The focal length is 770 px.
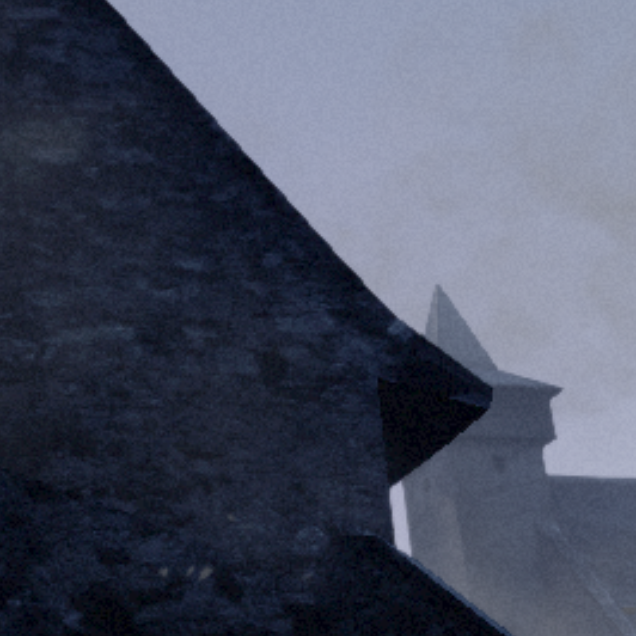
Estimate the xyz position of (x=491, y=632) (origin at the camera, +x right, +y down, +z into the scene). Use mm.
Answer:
(798, 1455, 3485)

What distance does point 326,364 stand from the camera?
4611 millimetres

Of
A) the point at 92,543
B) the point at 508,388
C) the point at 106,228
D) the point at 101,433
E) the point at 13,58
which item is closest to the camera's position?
the point at 92,543

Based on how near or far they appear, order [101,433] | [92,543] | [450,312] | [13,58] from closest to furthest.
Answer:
[92,543], [101,433], [13,58], [450,312]

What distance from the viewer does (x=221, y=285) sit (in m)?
4.70

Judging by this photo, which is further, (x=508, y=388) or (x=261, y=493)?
(x=508, y=388)

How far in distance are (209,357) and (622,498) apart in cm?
2406

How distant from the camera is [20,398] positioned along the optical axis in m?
3.97

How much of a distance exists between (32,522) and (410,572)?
1934 millimetres

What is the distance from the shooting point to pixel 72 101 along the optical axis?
5.14 metres

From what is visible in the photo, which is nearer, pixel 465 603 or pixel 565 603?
pixel 465 603

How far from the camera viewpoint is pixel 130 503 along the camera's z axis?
3832 millimetres

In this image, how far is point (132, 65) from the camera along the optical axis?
5.42 metres

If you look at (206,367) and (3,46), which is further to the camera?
(3,46)

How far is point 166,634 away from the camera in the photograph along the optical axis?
11.6ft

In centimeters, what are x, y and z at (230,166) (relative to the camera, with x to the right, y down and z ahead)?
(-59, -92, 519)

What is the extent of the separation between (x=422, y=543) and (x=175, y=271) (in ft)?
69.6

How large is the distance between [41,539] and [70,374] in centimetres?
96

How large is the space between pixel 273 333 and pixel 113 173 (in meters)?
1.44

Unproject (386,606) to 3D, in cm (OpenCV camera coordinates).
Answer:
(34, 144, 372)

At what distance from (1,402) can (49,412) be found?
0.86 feet

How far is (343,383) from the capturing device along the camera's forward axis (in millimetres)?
4578

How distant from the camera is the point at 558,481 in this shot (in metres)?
25.8
